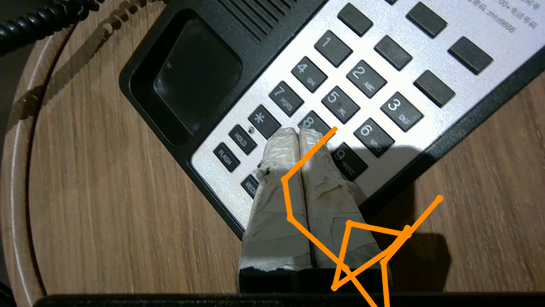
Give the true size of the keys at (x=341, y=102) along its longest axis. approximately 0.014 metres
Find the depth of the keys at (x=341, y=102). approximately 0.121 metres
